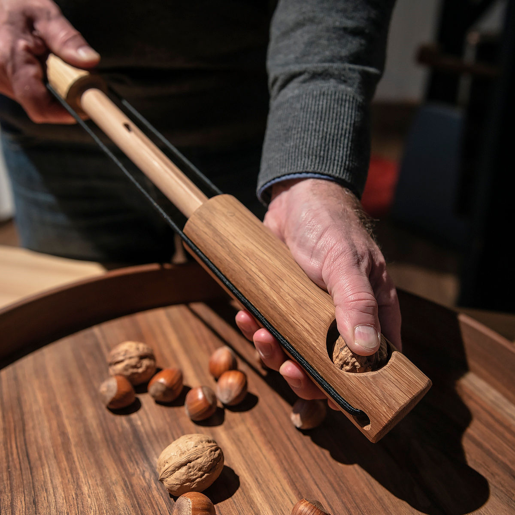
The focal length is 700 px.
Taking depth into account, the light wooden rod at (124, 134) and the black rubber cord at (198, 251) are 10 centimeters apart.
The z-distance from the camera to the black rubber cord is 46 centimeters.
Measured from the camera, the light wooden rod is 49 centimeters away.
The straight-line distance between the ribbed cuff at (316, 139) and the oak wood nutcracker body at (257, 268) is 11 centimeters.
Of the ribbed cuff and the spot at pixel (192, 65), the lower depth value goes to the ribbed cuff.
